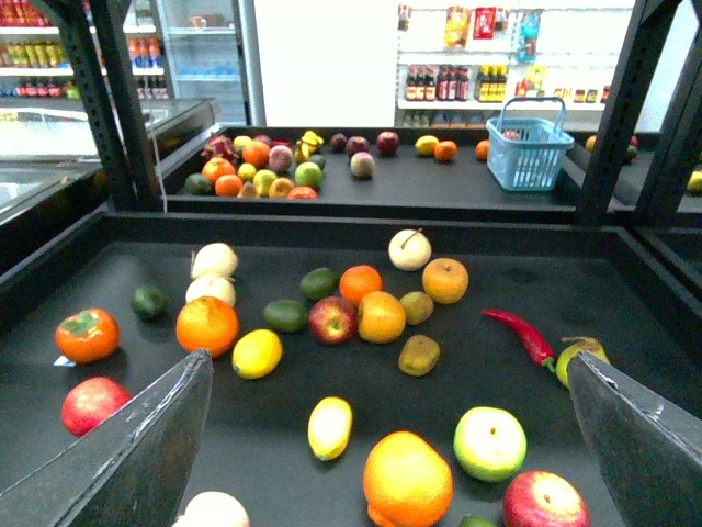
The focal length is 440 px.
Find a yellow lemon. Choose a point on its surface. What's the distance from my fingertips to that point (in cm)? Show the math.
Where the fingertips would meet: pixel (385, 367), depth ≈ 10.0 cm
Yellow lemon: pixel (257, 354), depth ≈ 65.6 cm
Ahead = object depth − fingertip depth = 65.6 − 10.0 = 55.6 cm
Right of the fingertips ≈ -14.8 cm
Down from the fingertips ≈ 10.5 cm
Total distance = √(ahead² + right² + down²) = √(55.6² + (-14.8)² + 10.5²) = 58.5 cm
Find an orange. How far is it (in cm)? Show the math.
Pixel: (408, 480)
Edges: (363, 478), (452, 478)
Size in pixels = 452 − 363 = 89 px
True size ≈ 9.6 cm
Distance from the camera = focal length × true size / size in pixels = 440 × 9.6 / 89 = 47.5 cm
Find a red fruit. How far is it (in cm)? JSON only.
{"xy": [95, 397], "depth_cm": 55.6}
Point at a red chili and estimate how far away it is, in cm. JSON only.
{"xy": [532, 339], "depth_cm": 71.1}
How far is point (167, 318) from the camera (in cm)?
81.0
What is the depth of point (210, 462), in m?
0.557
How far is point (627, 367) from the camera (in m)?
0.692
